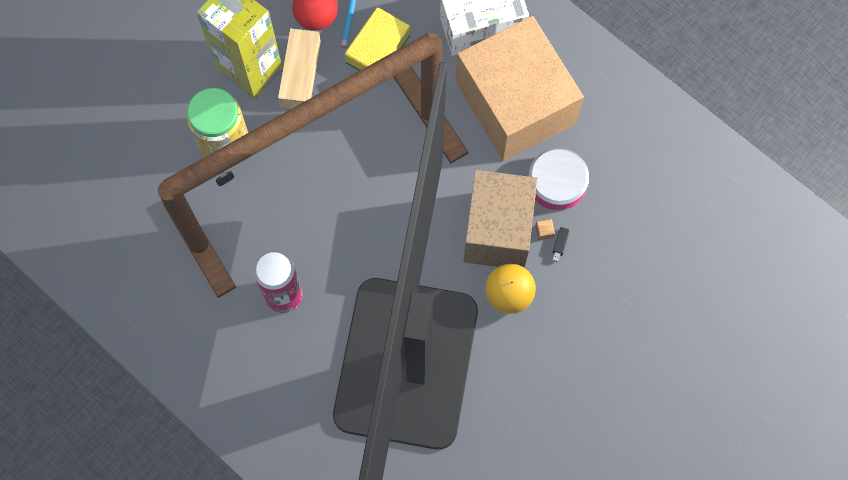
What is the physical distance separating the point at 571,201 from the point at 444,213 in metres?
0.180

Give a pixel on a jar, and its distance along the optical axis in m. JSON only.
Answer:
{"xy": [214, 119], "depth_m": 1.772}

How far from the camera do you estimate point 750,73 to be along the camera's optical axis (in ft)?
9.342

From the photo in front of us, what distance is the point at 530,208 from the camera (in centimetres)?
176.5

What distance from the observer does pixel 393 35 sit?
1909 mm

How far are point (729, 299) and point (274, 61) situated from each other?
0.727 meters

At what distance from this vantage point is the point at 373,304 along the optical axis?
181.3cm

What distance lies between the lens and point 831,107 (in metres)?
2.824

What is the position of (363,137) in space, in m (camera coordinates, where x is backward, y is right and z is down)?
(-1.897, -0.088, -0.149)

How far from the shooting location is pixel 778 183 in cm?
187.8

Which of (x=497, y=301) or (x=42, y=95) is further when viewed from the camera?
(x=42, y=95)

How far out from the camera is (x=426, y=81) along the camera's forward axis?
176.4cm

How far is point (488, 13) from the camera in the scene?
1879mm

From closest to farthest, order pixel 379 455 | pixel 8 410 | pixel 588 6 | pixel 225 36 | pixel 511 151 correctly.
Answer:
pixel 379 455
pixel 225 36
pixel 511 151
pixel 8 410
pixel 588 6

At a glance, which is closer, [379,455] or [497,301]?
[379,455]

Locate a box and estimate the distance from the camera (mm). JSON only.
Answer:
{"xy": [241, 43], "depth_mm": 1742}

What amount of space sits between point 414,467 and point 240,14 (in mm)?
649

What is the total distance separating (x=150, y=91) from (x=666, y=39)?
135.2 cm

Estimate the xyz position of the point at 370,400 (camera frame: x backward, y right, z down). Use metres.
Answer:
(-1.773, -0.072, 0.217)
